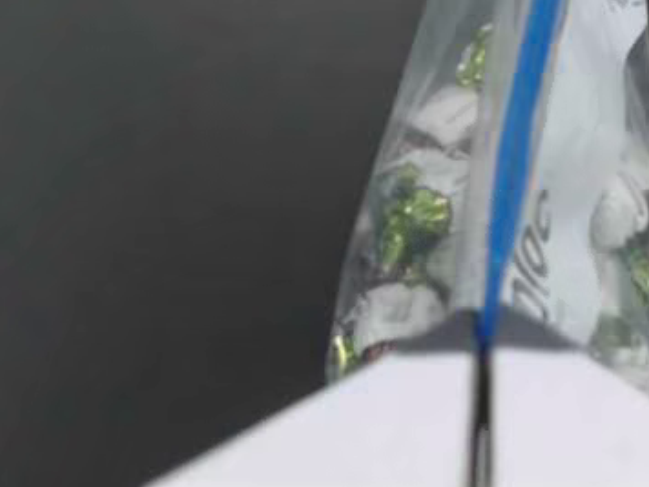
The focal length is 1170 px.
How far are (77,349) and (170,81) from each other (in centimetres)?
10.1

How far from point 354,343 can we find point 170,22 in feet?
0.512

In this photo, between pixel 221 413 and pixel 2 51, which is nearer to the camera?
pixel 221 413

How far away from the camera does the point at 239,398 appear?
291 millimetres

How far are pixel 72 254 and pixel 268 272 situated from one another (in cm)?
5.4

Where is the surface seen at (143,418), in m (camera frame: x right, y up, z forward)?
(-0.044, -0.043, 0.289)

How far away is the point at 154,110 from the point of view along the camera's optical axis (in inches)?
14.16

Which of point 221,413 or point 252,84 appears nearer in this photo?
point 221,413

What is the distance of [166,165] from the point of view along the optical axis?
1.129 feet

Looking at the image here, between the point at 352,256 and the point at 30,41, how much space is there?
147mm

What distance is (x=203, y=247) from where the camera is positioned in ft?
1.060

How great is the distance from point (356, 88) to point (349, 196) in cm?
4.5

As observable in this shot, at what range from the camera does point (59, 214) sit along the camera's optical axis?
33.5 centimetres

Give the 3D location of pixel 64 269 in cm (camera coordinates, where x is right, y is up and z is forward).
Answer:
(-6.9, -0.7, 32.2)

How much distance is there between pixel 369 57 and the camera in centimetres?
36.9

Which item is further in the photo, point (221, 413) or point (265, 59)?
point (265, 59)

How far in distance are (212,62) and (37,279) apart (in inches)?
3.70

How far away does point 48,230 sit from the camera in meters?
0.331

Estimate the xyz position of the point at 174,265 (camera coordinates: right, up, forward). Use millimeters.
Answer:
(-40, -6, 320)

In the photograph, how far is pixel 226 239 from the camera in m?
0.325

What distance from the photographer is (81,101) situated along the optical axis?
0.364 m
